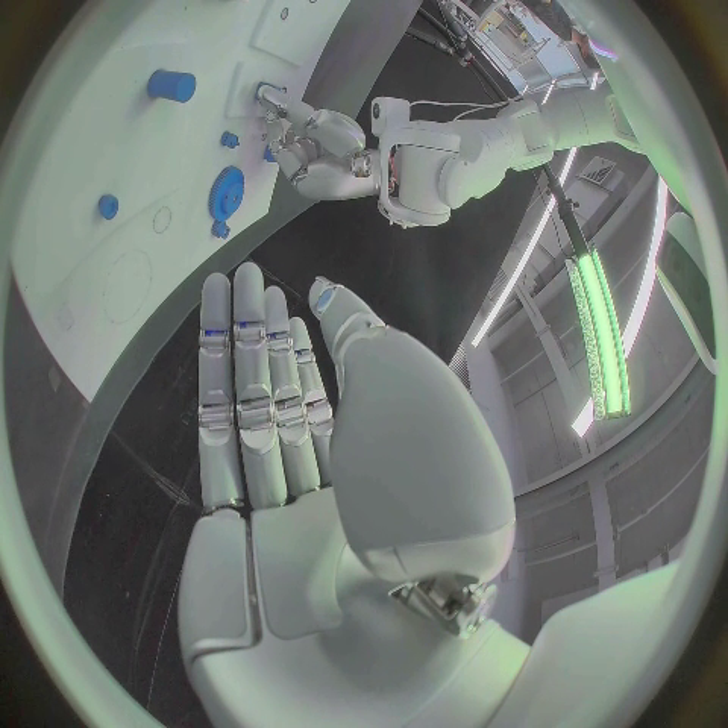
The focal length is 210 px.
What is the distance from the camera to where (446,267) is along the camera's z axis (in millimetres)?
1009

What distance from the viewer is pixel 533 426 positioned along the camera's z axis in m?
2.047

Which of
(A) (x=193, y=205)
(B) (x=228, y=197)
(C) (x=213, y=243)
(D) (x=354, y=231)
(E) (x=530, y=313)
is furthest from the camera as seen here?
(E) (x=530, y=313)

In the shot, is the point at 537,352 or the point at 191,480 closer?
the point at 191,480

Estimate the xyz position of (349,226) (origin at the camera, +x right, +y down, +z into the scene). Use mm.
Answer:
(-34, -523, 898)

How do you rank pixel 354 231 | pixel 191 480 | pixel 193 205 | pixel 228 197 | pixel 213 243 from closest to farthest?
1. pixel 193 205
2. pixel 228 197
3. pixel 213 243
4. pixel 191 480
5. pixel 354 231

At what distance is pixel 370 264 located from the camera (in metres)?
0.991

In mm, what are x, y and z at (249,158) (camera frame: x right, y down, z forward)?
(-146, -222, 201)

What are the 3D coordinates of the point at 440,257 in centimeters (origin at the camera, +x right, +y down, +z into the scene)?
(44.9, -45.4, 98.6)

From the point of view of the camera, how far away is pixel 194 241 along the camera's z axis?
0.620ft

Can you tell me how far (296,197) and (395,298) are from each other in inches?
28.23

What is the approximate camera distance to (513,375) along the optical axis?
2.337m

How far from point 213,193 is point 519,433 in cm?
328.1

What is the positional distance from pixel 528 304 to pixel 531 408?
1.112m

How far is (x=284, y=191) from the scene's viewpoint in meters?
0.366

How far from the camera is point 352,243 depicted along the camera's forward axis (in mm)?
940

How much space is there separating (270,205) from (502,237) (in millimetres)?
1262

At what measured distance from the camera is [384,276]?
1.018 meters

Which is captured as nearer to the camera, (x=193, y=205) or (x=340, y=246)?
(x=193, y=205)

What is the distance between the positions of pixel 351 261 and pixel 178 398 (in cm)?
88.1

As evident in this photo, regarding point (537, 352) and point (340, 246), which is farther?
point (537, 352)

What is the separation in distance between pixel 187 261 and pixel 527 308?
301.6 cm

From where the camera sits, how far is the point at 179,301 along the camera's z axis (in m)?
0.209
